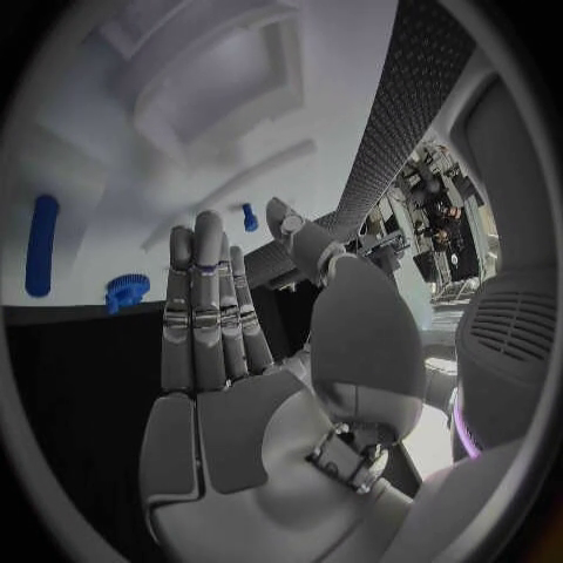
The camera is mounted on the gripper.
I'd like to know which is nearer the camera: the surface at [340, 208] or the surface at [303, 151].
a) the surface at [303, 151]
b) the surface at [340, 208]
a
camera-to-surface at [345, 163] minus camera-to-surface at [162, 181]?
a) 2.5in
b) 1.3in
a
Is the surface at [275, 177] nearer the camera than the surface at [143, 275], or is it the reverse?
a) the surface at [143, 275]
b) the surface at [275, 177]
b
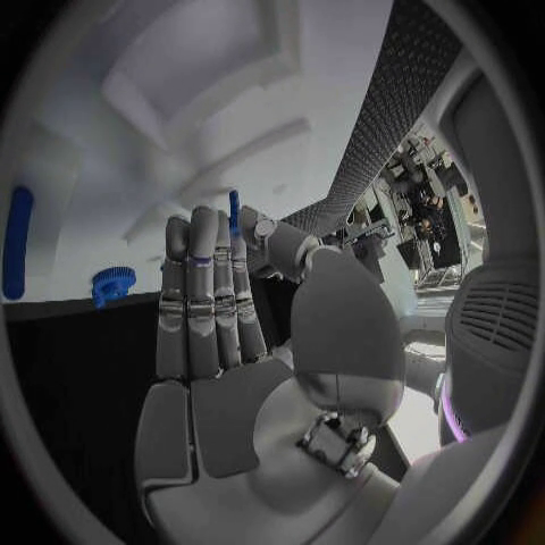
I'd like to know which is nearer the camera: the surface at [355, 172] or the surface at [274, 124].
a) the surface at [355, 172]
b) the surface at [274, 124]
b
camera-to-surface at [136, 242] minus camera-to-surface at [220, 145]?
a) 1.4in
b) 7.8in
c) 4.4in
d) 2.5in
a
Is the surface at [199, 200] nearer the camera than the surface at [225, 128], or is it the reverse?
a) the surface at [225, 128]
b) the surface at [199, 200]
a
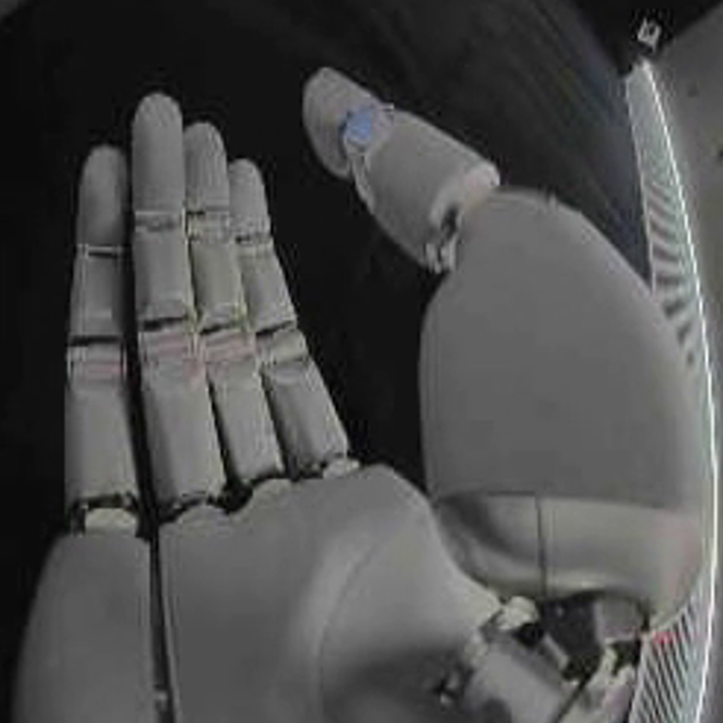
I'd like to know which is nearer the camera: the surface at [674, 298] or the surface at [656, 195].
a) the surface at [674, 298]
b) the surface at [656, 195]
a
